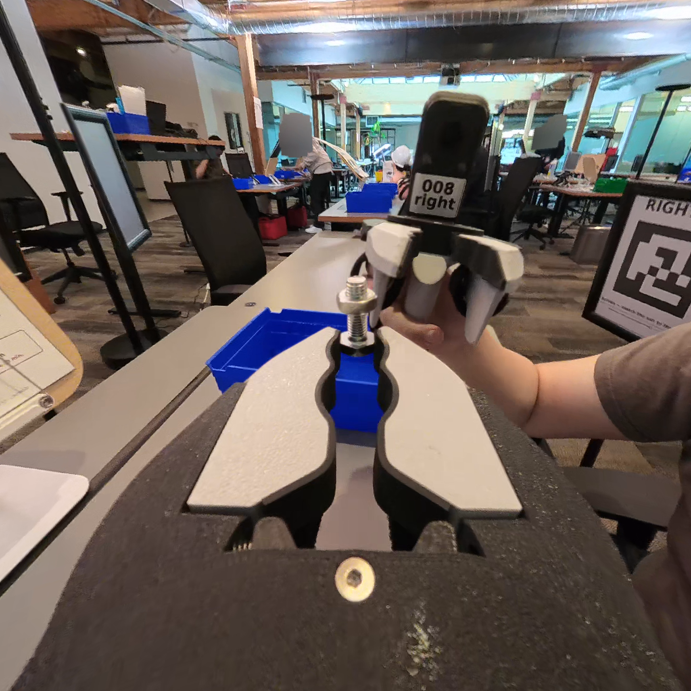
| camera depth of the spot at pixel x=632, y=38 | 14 feet |
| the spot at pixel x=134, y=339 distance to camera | 7 feet |
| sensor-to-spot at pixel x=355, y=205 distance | 7 feet |
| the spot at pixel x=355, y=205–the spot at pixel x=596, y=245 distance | 11 feet |
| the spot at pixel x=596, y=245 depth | 12 feet |
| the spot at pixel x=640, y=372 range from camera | 1 foot |
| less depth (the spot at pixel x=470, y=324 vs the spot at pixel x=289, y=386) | the spot at pixel x=289, y=386 |
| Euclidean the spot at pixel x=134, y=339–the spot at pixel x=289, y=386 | 7 feet |
